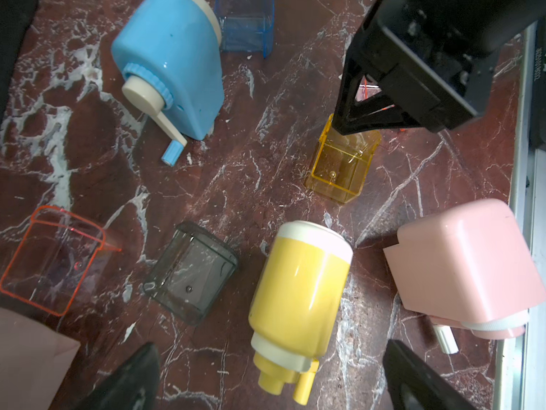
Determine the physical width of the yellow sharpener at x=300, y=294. 0.046 metres
